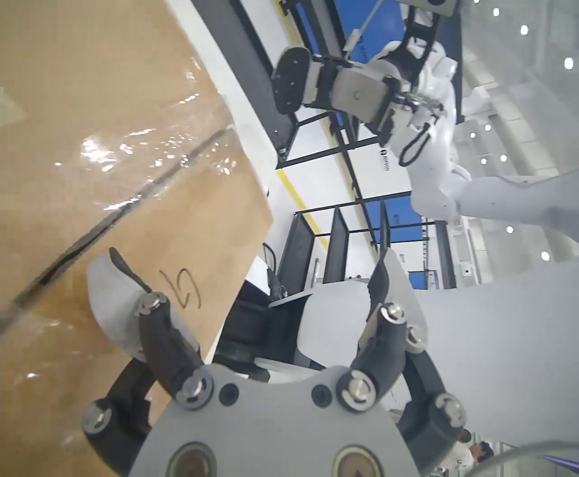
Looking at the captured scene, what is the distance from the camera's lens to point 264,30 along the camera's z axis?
1.809 m

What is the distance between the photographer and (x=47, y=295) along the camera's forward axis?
0.087 meters

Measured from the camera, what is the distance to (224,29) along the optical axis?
76.4 centimetres

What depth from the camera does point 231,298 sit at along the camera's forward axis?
19.5cm

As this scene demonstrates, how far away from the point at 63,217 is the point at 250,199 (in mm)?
152

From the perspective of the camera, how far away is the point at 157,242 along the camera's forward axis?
5.29 inches

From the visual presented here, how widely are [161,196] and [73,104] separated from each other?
0.062 m

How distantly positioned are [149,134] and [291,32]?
2.962 meters

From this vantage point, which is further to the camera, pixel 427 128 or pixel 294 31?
pixel 294 31

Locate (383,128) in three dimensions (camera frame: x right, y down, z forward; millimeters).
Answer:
(104, -110, 205)

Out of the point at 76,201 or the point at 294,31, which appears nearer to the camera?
the point at 76,201

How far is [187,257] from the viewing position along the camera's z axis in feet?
0.510

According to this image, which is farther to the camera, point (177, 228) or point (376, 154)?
point (376, 154)

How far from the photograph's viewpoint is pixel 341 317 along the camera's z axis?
1.409 feet

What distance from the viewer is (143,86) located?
0.426 ft

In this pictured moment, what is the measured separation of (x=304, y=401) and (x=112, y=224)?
12.2 centimetres

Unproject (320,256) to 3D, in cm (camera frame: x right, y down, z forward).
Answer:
(45.1, 14.6, 226.9)

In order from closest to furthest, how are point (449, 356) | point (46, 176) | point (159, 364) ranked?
point (159, 364) < point (46, 176) < point (449, 356)

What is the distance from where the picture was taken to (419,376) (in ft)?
0.234

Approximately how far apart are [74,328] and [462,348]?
41.2 centimetres

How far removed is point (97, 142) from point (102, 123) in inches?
0.47

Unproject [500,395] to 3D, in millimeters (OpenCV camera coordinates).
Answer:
(274, 187, 234)

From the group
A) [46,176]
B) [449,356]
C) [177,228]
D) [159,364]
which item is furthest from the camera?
[449,356]
